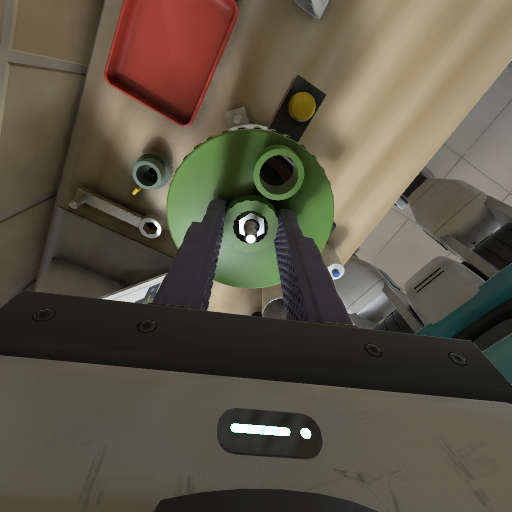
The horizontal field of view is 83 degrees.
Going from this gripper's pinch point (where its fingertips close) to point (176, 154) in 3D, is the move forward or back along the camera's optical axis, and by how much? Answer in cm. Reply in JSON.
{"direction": "forward", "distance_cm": 15.7}

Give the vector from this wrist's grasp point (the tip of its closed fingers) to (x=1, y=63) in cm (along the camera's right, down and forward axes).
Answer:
(-19.0, -12.1, 1.2)

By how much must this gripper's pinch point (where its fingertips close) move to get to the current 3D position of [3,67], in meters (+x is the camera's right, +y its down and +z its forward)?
(-0.191, -0.120, 0.015)

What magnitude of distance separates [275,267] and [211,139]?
0.341 ft

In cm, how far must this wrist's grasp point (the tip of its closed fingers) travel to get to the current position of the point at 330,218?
5.8

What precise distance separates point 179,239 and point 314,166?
0.11 meters

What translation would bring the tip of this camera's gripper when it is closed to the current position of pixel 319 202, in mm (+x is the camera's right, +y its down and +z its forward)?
(48, -12, -4)

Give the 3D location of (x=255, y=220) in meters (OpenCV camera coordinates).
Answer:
(0.000, -0.024, 0.195)

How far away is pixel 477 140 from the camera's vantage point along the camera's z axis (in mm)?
1138

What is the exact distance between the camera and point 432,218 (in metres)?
0.62

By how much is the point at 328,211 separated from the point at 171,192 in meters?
0.11

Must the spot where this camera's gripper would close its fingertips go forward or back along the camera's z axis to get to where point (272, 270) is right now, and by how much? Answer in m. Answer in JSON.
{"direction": "forward", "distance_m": 0.022}

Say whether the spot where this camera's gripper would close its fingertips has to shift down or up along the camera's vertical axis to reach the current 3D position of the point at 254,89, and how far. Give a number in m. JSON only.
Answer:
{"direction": "up", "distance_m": 0.166}

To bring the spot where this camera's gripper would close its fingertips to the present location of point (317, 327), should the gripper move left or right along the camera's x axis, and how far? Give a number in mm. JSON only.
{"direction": "right", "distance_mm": 21}

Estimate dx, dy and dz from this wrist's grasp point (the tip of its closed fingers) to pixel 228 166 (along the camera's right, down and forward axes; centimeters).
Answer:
(-1.4, -3.3, -1.7)

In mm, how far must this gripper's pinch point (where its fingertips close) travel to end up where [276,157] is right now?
53

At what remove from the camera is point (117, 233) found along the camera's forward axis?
41.1 centimetres

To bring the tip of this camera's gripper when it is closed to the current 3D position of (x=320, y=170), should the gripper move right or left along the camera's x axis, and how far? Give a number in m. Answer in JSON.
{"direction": "right", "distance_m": 0.047}

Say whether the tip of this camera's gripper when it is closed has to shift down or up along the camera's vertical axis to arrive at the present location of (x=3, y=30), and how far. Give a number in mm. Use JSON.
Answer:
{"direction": "up", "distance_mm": 137}

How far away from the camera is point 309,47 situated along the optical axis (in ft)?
1.03
